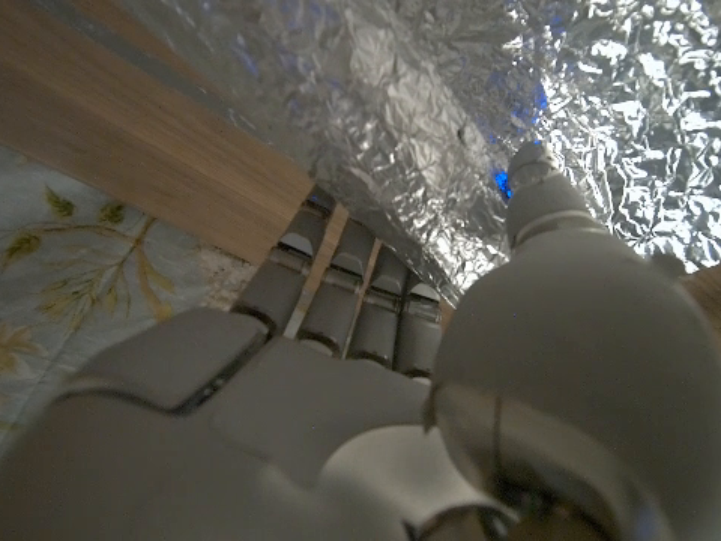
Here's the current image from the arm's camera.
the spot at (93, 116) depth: 12 inches
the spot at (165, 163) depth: 13 inches
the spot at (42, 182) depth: 17 inches
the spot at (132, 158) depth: 13 inches
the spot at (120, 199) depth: 17 inches
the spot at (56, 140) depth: 14 inches
